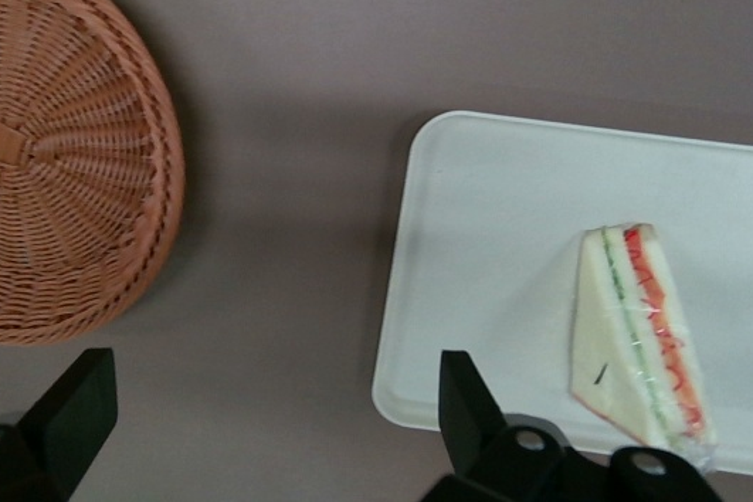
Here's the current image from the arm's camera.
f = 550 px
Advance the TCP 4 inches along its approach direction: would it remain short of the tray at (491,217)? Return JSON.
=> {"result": true}
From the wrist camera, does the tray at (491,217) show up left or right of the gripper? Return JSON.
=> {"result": "right"}
